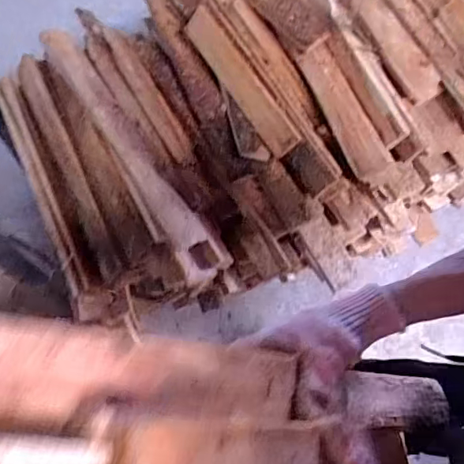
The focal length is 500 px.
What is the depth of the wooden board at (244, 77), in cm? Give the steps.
Endpoints: (192, 14), (291, 150)
Actual size ≈ 29.7 cm
Size in pixels = sqrt((291 - 192)^2 + (150 - 14)^2) = 168 px
Distance from the camera = focal length * actual size / size in pixels = 500 * 29.7 / 168 = 88.4 cm
